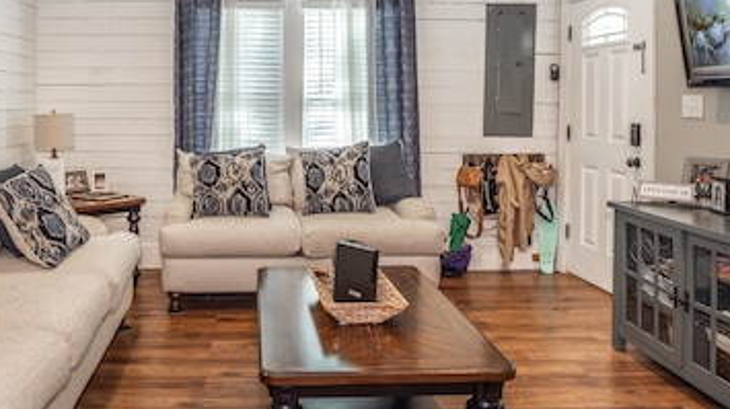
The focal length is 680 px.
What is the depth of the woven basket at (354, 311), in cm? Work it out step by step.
Edge pixels: (318, 299), (408, 301)
Physical size ≈ 31.9 cm
Size in pixels = √((408 - 318)² + (301 - 299)²) = 90 px
Depth = focal length × physical size / size in pixels = 680 × 31.9 / 90 = 241.0 cm
